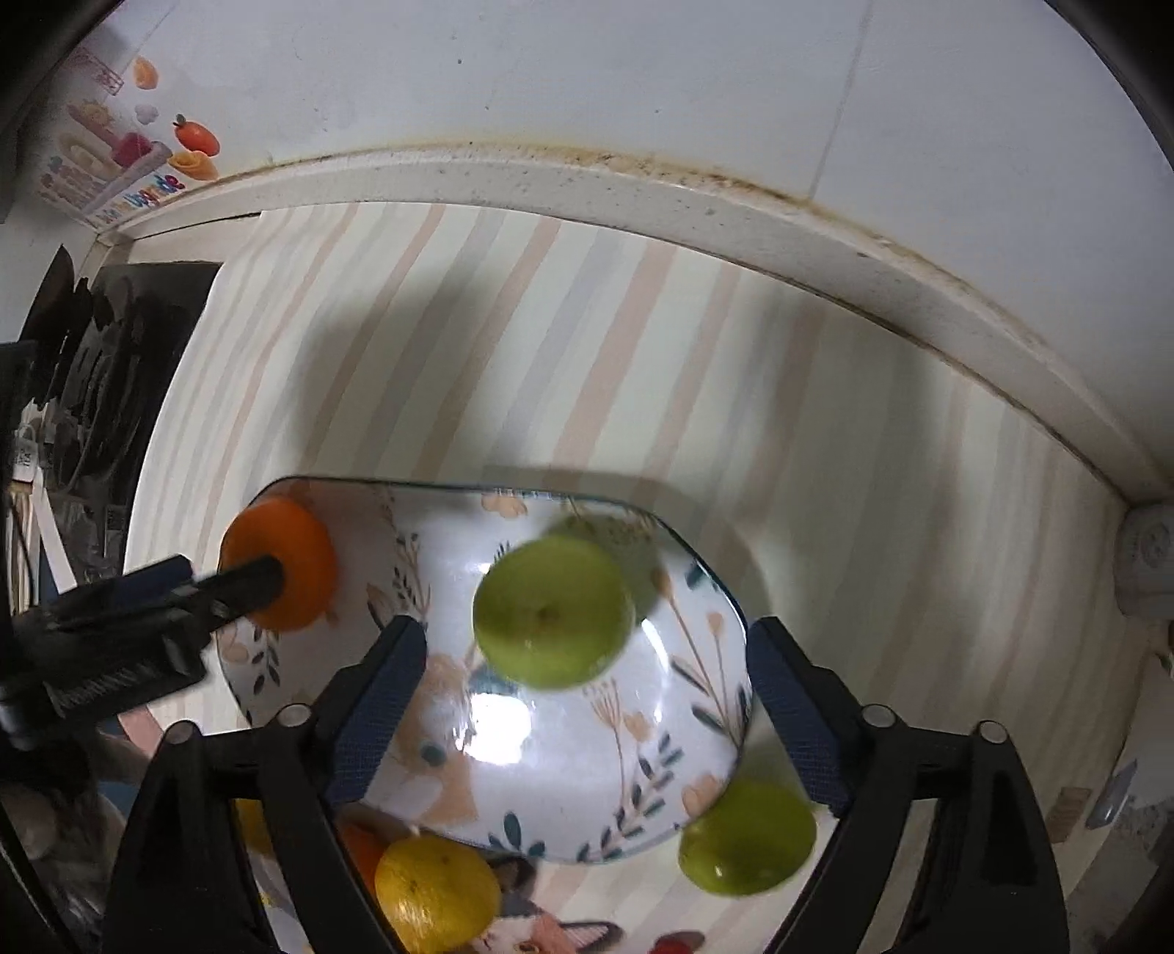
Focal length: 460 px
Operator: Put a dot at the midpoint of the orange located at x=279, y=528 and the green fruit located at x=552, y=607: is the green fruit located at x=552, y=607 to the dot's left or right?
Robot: right
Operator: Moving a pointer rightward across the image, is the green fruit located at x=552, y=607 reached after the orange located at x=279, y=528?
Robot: yes
